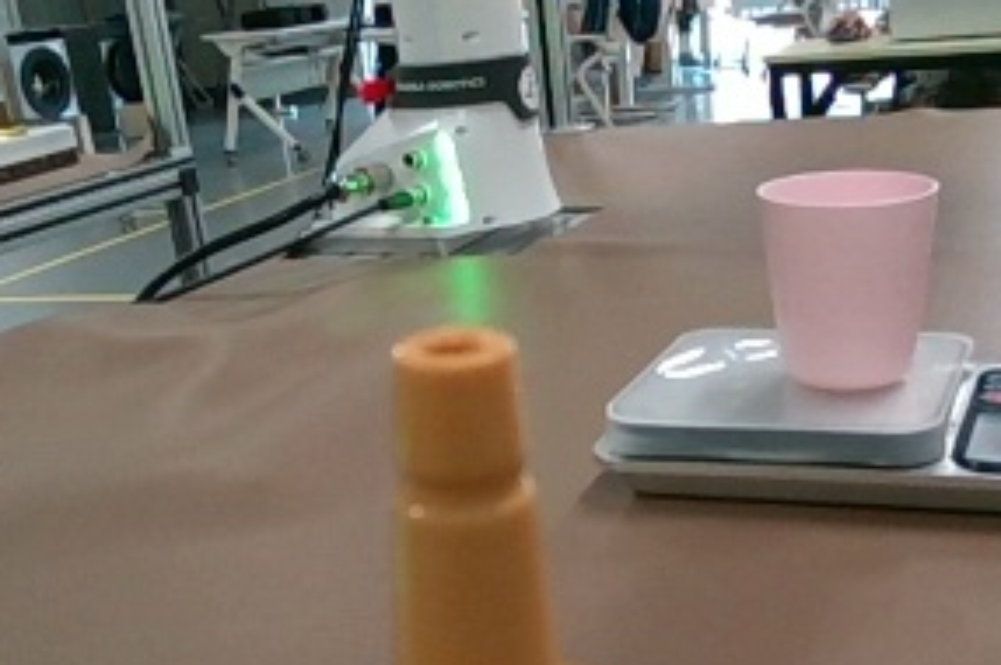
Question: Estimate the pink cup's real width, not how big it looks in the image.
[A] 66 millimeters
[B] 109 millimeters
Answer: [A]

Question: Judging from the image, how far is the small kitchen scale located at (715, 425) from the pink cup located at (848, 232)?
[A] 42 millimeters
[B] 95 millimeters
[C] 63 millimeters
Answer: [B]

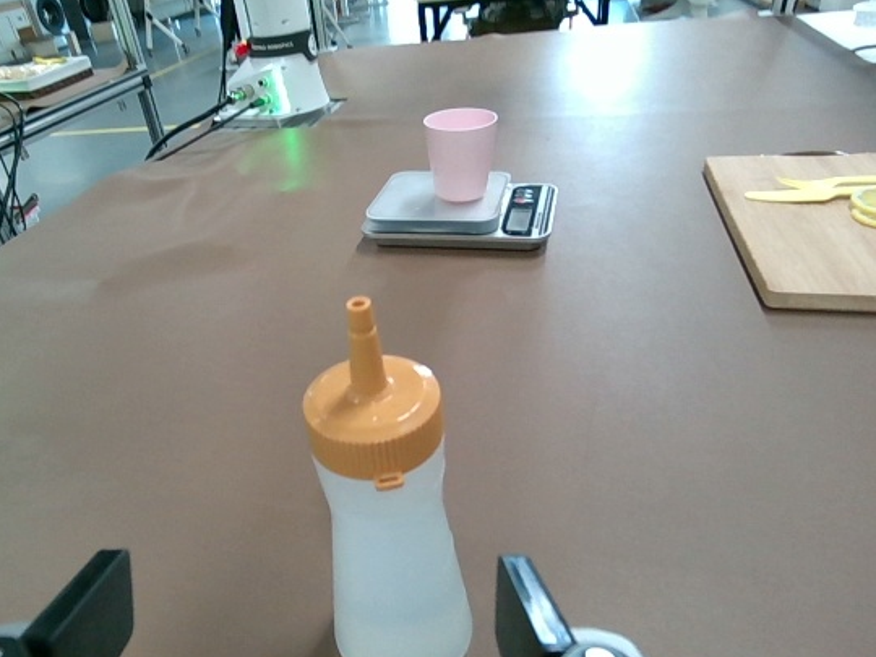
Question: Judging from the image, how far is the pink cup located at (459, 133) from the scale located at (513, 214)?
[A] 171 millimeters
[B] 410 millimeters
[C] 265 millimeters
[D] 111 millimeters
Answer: [D]

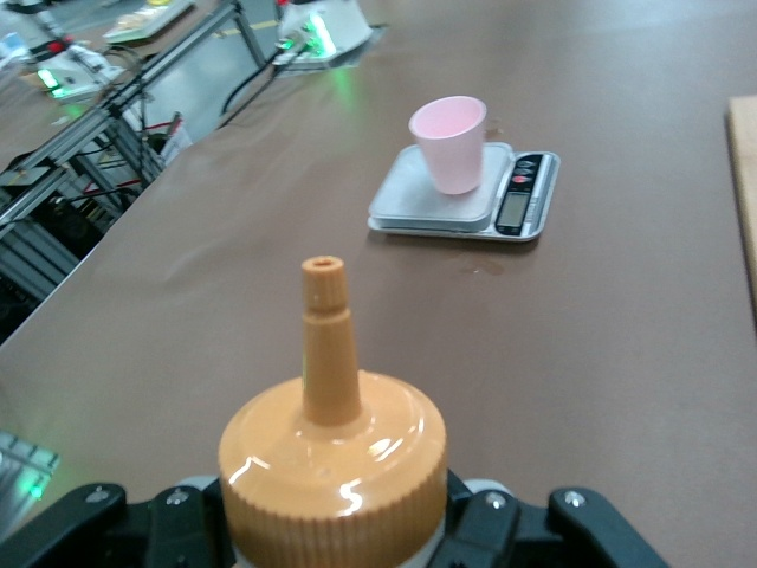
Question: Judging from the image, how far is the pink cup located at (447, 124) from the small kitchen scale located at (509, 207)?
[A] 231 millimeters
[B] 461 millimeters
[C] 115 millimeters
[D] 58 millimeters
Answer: [C]

